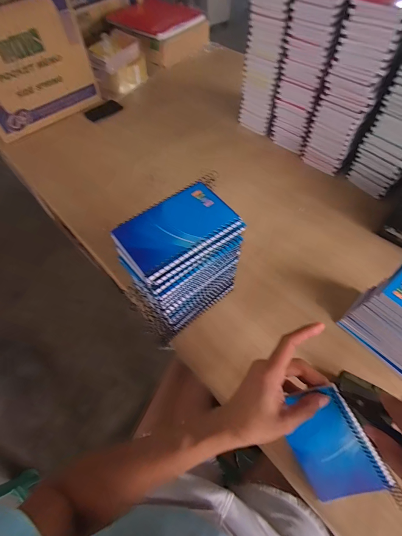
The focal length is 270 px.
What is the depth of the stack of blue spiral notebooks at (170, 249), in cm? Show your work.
Opposite edges: (131, 297), (239, 216)
True span ≈ 19.1 cm
Apparent span = √((239 - 131)² + (297 - 216)²) = 135 px
Depth = focal length · true span / apparent span = 270 · 19.1 / 135 = 38.2 cm
